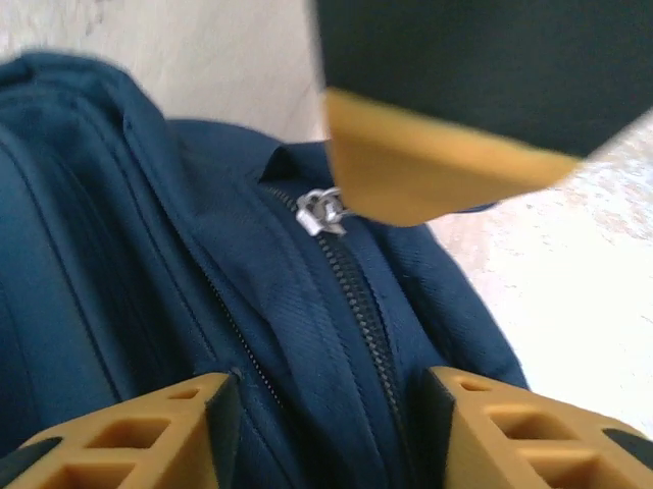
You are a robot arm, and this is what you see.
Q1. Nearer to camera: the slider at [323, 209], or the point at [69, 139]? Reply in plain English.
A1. Should be the slider at [323, 209].

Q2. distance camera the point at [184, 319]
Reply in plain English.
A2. That's 10.0 centimetres.

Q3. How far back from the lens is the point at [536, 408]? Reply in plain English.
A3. Roughly 7.0 centimetres.

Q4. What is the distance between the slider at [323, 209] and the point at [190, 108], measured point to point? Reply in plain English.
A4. approx 14.6 centimetres

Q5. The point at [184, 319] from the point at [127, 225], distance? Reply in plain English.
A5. Looks like 3.3 centimetres.

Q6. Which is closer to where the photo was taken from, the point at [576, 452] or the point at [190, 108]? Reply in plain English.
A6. The point at [576, 452], by the look of it.

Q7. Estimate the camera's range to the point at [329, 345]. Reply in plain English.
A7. 8.4 centimetres.

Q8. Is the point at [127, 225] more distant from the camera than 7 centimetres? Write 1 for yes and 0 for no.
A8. 1

